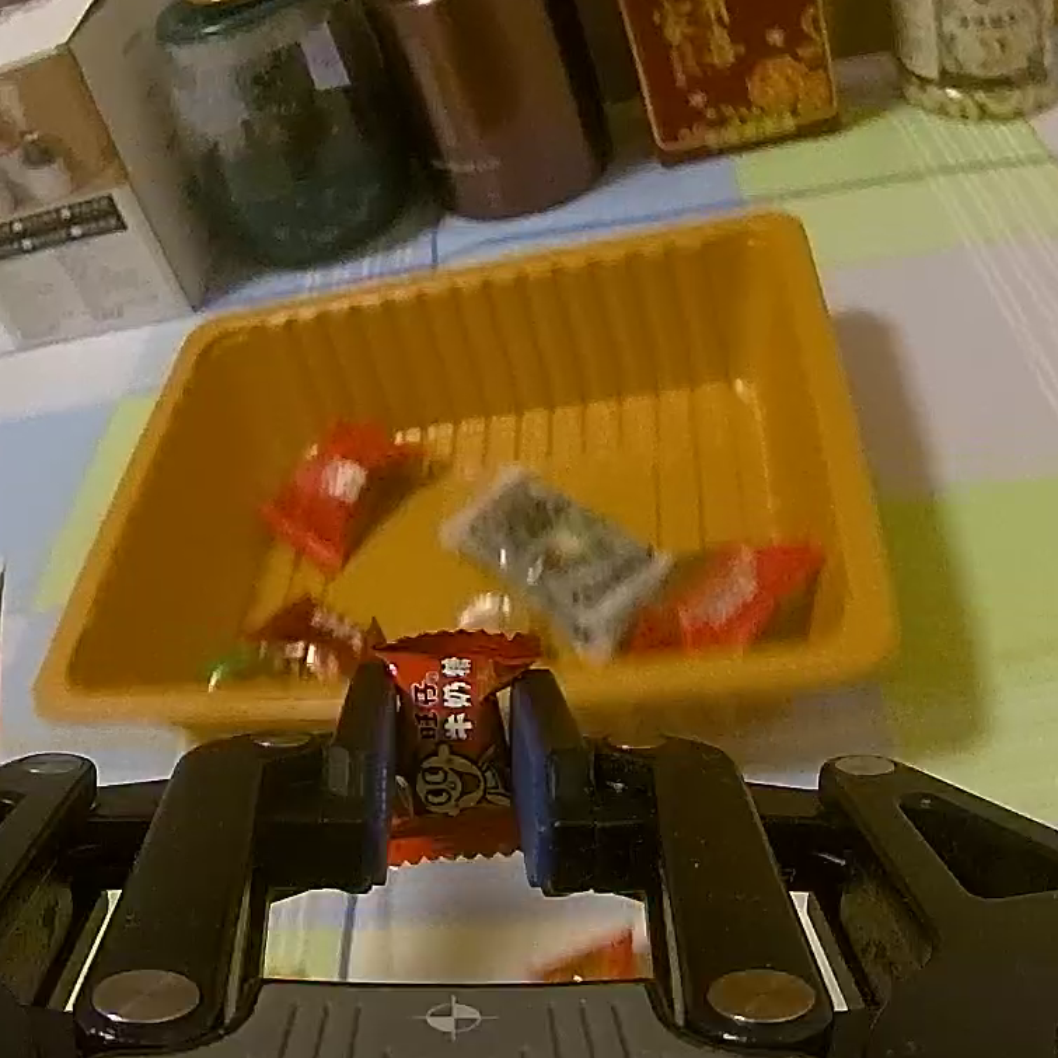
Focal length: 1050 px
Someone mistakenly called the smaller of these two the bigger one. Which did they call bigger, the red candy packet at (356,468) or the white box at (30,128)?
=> the red candy packet
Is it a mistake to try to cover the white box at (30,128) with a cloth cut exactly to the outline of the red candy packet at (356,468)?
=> yes
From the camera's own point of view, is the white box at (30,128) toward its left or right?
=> left
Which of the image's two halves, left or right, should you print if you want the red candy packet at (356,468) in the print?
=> left
